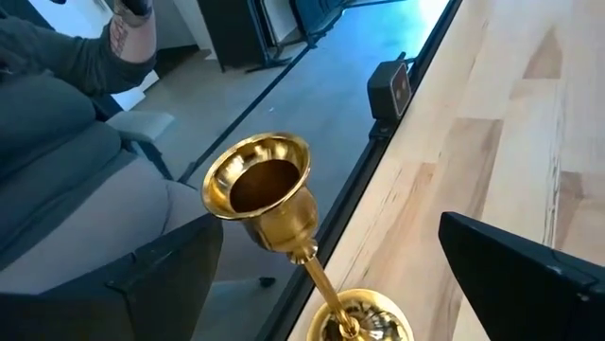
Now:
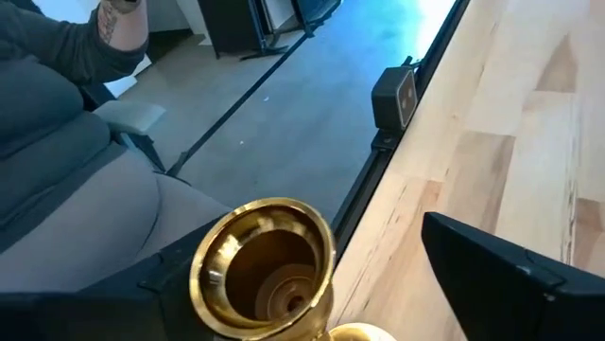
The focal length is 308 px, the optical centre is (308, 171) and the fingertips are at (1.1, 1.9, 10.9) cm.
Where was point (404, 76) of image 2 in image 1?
[397, 68]
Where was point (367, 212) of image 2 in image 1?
[365, 193]
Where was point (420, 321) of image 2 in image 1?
[416, 285]
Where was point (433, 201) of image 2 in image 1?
[427, 180]
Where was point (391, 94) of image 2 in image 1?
[385, 85]
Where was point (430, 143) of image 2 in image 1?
[424, 130]
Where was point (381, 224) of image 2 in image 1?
[379, 202]
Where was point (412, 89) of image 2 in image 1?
[406, 82]
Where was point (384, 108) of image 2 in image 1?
[379, 99]
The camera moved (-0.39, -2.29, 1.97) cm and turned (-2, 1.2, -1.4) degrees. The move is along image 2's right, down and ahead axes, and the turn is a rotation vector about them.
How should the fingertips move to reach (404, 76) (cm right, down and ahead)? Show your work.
In image 1: (397, 68)
Lens distortion: small
Without the rotation = (397, 68) rotated by (2, -1.2, 1.4) degrees = (394, 59)
Disparity in y = 59 − 76 = -17 px
Pixels from centre = 59 − 171 = -112 px
Depth = (focal length × move down − pixels from centre × move ahead) / disparity = (308 × (-2.29) − (-112) × 1.97) / (-17) = (-705.32 − (-220.64)) / (-17) = -484.68 / (-17) = 28.5 cm
Right of the camera = (x − centre x) × depth / focal length = (404 − 308) × 28.5 / 308 = 8.9 cm
Down from the camera = (y − centre y) × depth / focal length = (76 − 171) × 28.5 / 308 = -8.8 cm
Offset = (right, down, depth) − fingertips = (8.9, -8.8, 28.5) − (1.1, 1.9, 10.9) = (7.8, -10.7, 17.6) cm
Between the fingers? no
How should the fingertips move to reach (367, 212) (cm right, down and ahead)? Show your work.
In image 1: (365, 193)
Lens distortion: small
Without the rotation = (365, 193) rotated by (2, -1.2, 1.4) degrees = (358, 183)
Disparity in y = 183 − 212 = -29 px
Pixels from centre = 183 − 171 = 12 px
Depth = (focal length × move down − pixels from centre × move ahead) / disparity = (308 × (-2.29) − 12 × 1.97) / (-29) = (-705.32 − 23.64) / (-29) = -728.96 / (-29) = 25.1 cm
Right of the camera = (x − centre x) × depth / focal length = (367 − 308) × 25.1 / 308 = 4.8 cm
Down from the camera = (y − centre y) × depth / focal length = (212 − 171) × 25.1 / 308 = 3.3 cm
Offset = (right, down, depth) − fingertips = (4.8, 3.3, 25.1) − (1.1, 1.9, 10.9) = (3.7, 1.4, 14.2) cm
Between the fingers? no
